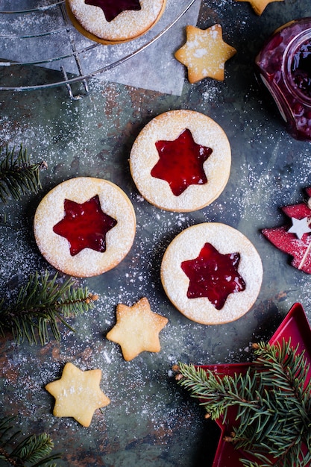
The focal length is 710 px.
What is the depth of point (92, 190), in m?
0.45
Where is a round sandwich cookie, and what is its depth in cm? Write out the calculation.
Location: (212, 273)
Opposite edges: (180, 233), (243, 314)
Size in the image = √((243 - 180)² + (314 - 233)²) = 103 px
Actual size ≈ 6.5 cm
Depth = focal length × actual size / size in the image = 710 × 6.5 / 103 = 44.8 cm
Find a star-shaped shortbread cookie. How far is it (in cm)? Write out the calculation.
Location: (77, 394)
Opposite edges: (64, 366), (91, 421)
Size in the image = √((91 - 64)² + (421 - 366)²) = 61 px
Actual size ≈ 3.9 cm
Depth = focal length × actual size / size in the image = 710 × 3.9 / 61 = 45.4 cm
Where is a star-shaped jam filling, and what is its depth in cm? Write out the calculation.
Location: (213, 275)
Opposite edges: (183, 262), (244, 289)
Size in the image = √((244 - 183)² + (289 - 262)²) = 67 px
Actual size ≈ 4.3 cm
Depth = focal length × actual size / size in the image = 710 × 4.3 / 67 = 45.6 cm
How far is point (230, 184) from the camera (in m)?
0.46
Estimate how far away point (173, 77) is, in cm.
46.1
